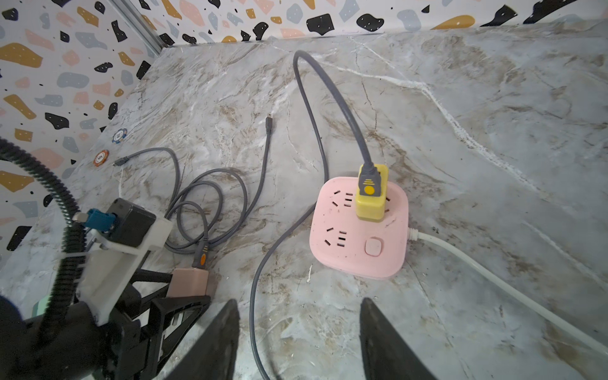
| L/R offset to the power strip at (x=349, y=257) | right 48 millimetres |
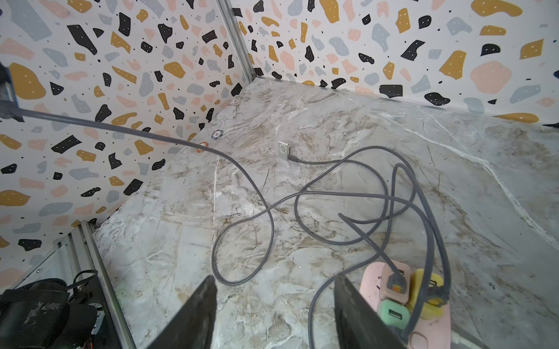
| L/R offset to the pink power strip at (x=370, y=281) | right 130 millimetres |
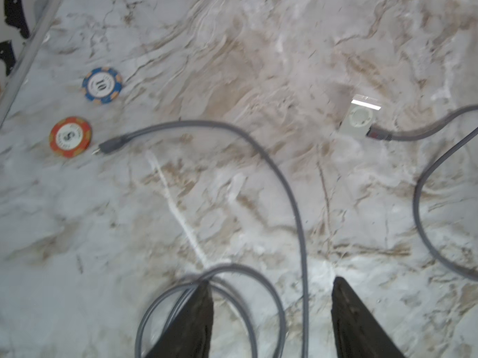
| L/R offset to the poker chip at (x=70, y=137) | left 207 millimetres |
